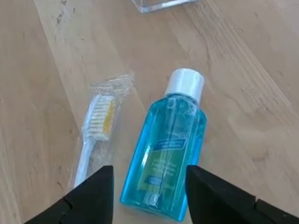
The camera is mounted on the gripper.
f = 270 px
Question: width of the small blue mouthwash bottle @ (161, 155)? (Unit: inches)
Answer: around 1.4 in

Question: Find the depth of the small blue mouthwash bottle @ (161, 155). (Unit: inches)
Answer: around 5.6 in

